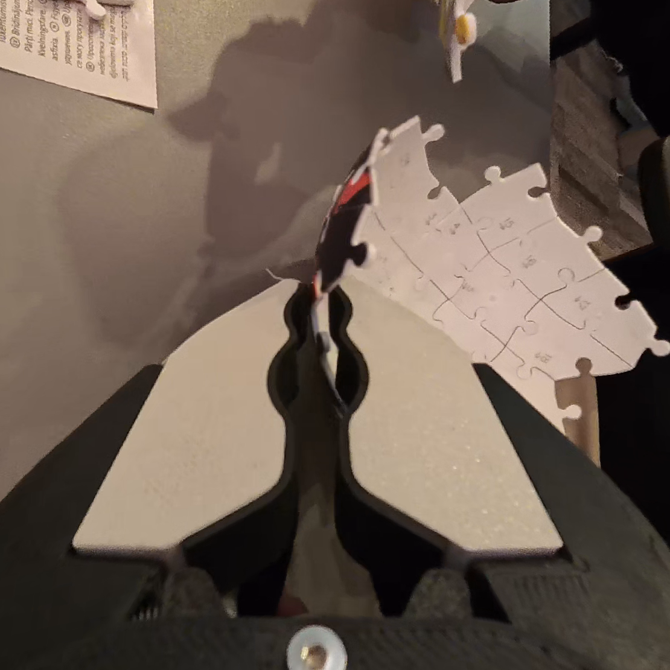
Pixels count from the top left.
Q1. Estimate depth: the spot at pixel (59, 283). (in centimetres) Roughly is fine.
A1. around 13cm

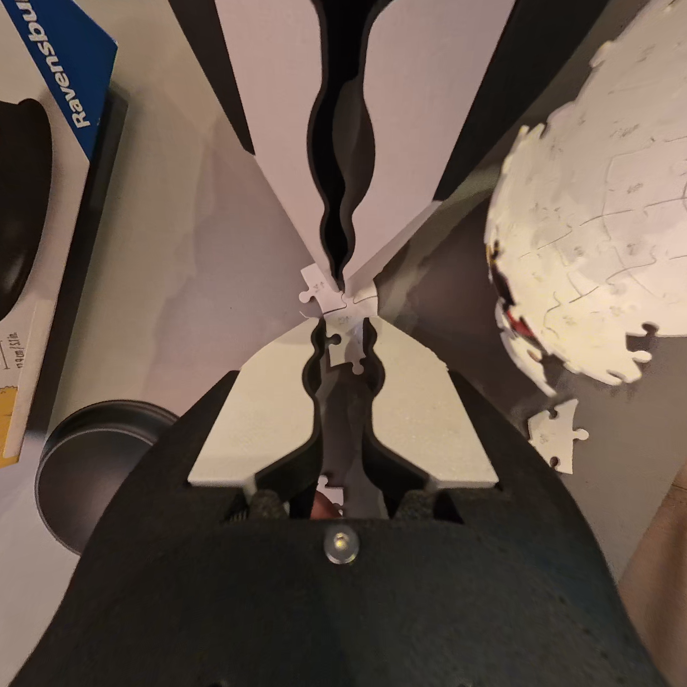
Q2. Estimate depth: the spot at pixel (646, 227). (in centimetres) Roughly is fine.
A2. around 12cm

